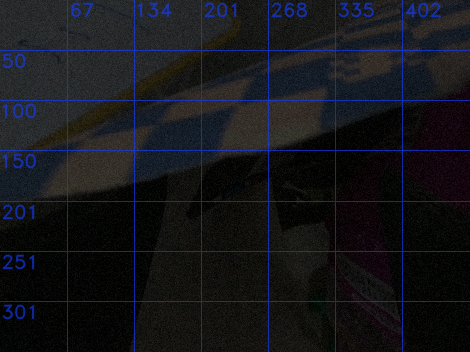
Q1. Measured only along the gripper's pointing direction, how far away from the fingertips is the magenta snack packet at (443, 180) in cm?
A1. 1.9 cm

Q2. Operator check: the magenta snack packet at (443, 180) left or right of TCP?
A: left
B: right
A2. B

